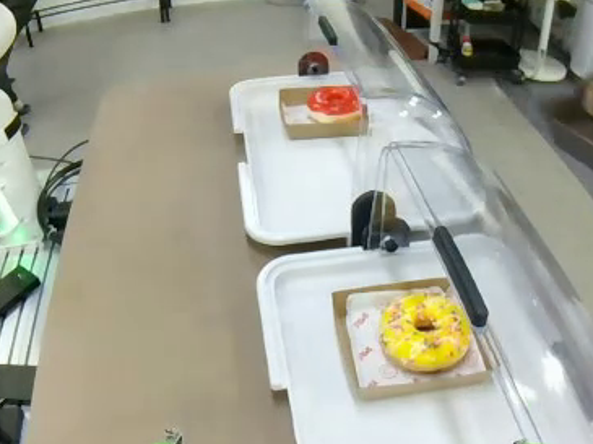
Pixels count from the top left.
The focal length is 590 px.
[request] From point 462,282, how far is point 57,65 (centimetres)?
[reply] 364.4
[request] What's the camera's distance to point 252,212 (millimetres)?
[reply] 745
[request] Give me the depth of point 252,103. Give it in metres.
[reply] 1.006
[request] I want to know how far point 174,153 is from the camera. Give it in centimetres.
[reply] 91.7
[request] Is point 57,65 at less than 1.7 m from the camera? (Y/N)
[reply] N
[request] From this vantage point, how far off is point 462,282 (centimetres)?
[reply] 39.2
